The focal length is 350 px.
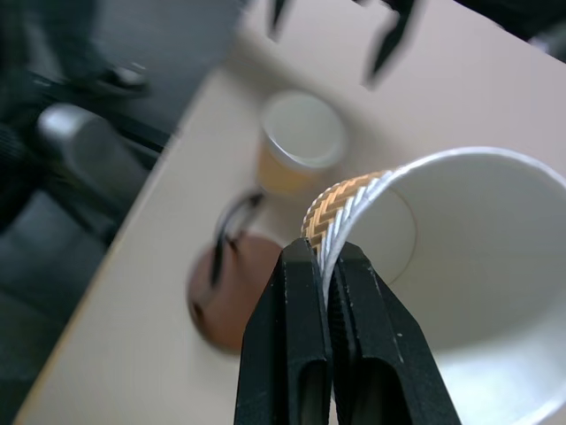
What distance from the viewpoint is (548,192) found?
79mm

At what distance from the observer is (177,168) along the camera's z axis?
0.34 m

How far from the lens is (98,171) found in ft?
1.49

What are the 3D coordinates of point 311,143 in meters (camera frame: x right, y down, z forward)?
(0.028, -0.058, 0.296)

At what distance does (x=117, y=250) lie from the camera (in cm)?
29.7

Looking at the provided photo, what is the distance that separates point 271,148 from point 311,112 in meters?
0.05

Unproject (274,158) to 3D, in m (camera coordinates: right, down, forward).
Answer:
(-0.003, -0.045, 0.295)

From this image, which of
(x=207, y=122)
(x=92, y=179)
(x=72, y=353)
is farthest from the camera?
(x=92, y=179)

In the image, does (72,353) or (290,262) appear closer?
(290,262)

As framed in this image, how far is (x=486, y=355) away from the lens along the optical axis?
10.4cm

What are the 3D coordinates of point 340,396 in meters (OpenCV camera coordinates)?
(0.012, 0.035, 0.066)

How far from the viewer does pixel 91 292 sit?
0.28 metres

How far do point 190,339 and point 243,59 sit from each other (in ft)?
1.02

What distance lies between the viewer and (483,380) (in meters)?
0.10

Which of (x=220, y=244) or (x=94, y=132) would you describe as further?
(x=94, y=132)

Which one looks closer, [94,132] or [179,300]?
[179,300]

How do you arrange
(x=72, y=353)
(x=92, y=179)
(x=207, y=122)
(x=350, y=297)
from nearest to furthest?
(x=350, y=297), (x=72, y=353), (x=207, y=122), (x=92, y=179)

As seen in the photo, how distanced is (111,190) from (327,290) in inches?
18.73

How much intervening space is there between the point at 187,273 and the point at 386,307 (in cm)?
26.2

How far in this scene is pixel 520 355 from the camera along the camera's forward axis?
9.8 centimetres

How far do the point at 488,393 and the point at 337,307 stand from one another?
6.2 centimetres

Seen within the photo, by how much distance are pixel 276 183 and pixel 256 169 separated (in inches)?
1.69

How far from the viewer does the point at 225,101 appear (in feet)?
1.26
